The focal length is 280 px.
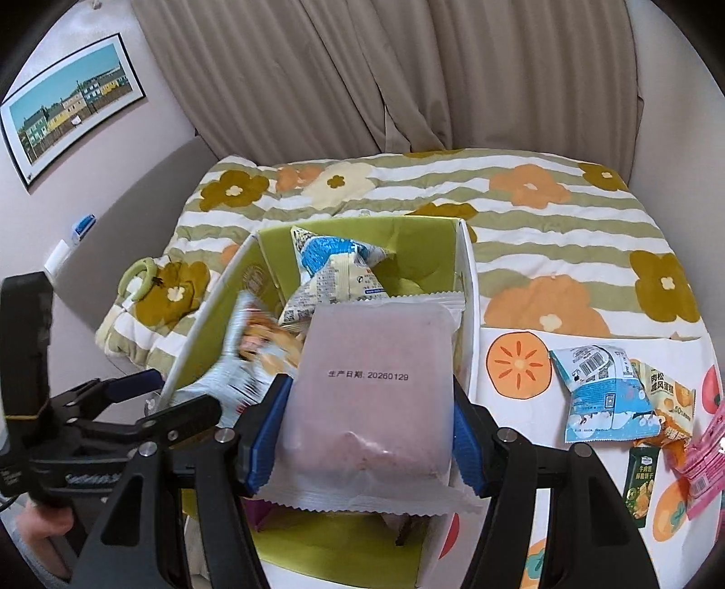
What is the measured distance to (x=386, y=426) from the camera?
9.4 centimetres

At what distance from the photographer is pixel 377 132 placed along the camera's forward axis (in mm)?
1059

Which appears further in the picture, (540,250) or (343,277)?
(540,250)

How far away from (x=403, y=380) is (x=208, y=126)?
1.621 m

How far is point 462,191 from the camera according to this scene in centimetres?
78.2

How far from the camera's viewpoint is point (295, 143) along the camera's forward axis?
1224mm

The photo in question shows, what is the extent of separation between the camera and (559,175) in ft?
2.403

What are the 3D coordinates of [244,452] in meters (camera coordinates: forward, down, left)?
(0.069, 0.043, 0.035)

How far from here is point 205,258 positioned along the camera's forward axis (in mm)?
802

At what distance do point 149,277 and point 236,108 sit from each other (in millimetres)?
958

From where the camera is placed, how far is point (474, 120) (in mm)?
919

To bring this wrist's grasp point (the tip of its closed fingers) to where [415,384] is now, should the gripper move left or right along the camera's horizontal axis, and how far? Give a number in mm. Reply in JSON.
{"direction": "right", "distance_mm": 19}

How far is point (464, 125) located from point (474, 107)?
0.357 ft

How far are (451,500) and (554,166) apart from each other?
3.768ft

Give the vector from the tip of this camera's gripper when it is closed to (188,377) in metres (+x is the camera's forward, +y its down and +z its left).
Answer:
(0.097, 0.029, 0.170)

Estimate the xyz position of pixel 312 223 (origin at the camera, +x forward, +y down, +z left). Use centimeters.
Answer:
(30.3, -9.8, 5.7)

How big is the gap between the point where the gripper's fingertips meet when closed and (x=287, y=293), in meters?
0.268

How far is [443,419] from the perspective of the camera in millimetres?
94

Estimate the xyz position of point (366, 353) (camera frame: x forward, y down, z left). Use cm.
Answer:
(11.8, 1.9, -0.1)

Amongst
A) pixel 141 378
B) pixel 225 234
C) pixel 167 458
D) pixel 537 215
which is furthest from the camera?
pixel 225 234

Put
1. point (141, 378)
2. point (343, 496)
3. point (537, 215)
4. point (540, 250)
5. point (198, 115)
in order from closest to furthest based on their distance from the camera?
1. point (343, 496)
2. point (141, 378)
3. point (540, 250)
4. point (537, 215)
5. point (198, 115)

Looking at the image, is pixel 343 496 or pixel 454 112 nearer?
pixel 343 496

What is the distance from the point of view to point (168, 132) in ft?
3.049

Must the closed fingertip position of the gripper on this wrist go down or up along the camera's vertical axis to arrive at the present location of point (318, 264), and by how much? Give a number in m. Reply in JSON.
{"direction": "up", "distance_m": 0.078}

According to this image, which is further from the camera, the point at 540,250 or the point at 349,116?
the point at 349,116

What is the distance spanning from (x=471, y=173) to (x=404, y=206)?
0.281m

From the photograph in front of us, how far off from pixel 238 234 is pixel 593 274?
42.13 inches
